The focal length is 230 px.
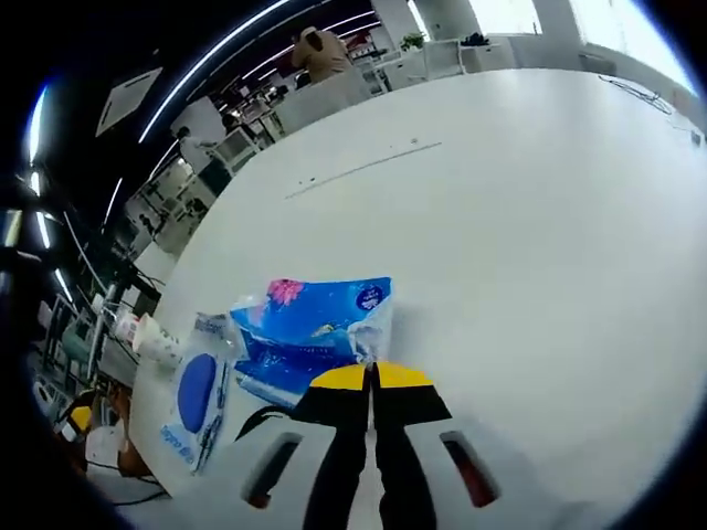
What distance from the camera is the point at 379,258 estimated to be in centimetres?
24.9

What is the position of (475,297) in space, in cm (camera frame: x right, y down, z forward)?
(9.2, 3.3, 17.9)

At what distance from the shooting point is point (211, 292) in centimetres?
36.0

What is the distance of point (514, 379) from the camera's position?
0.125 m

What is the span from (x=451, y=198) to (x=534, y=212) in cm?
10.2

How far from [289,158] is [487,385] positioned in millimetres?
734

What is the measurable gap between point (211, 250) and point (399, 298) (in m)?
0.488

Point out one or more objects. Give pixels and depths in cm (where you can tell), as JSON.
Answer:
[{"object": "paper cup", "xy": [157, 342]}, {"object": "table", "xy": [497, 221], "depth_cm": 21.4}, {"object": "wipes pack", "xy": [197, 392], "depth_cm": 21.0}, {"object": "blue tissue pack", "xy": [315, 331], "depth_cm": 14.0}]

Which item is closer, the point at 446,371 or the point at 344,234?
the point at 446,371

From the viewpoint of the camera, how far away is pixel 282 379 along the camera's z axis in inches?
5.65

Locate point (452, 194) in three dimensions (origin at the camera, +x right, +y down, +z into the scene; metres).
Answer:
(0.107, -0.078, 0.265)

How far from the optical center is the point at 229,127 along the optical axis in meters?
2.375

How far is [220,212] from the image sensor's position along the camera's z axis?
0.648 m

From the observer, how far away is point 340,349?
12.3 centimetres

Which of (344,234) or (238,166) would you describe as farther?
(238,166)

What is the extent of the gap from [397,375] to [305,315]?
0.270 ft

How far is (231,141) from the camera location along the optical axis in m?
2.321

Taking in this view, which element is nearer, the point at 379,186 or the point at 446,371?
the point at 446,371
